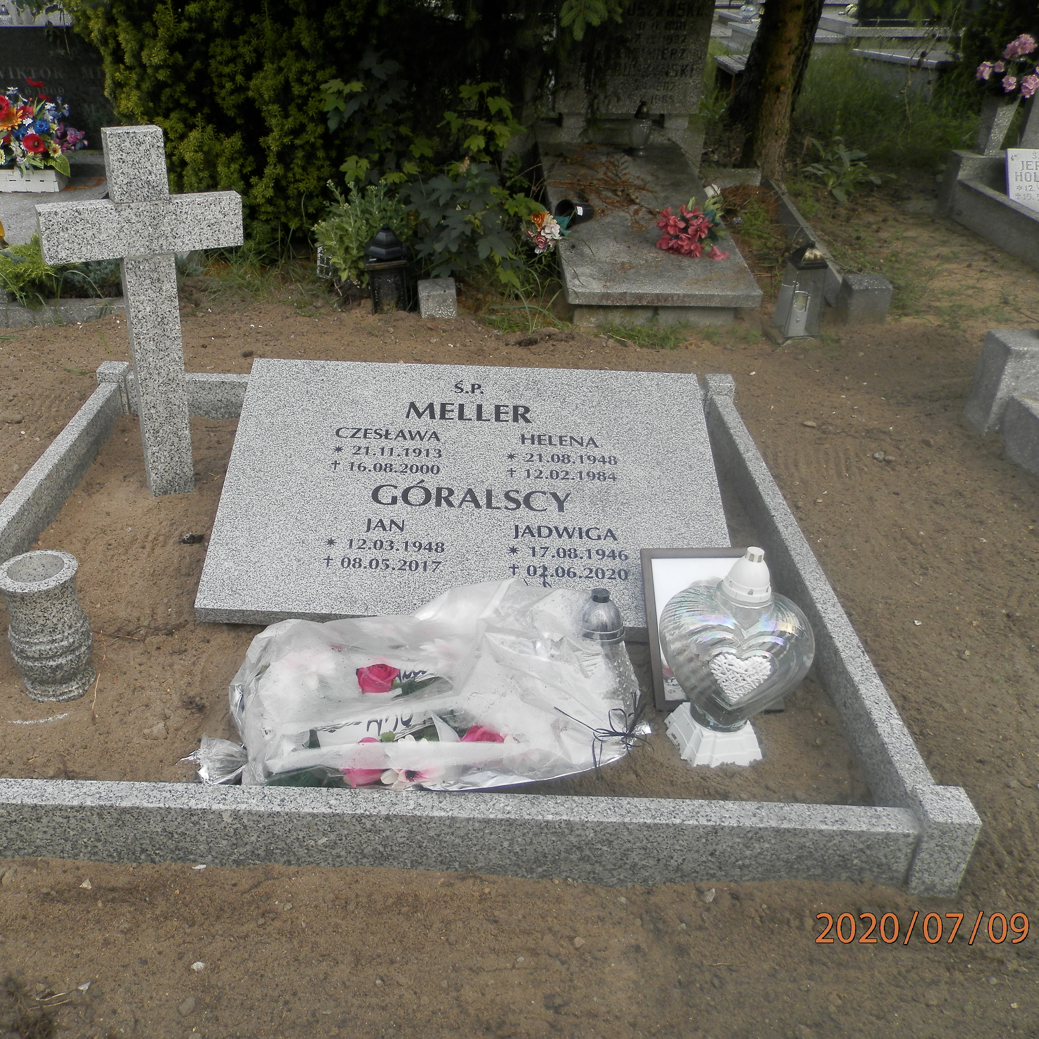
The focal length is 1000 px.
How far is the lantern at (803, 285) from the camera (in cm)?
379.5
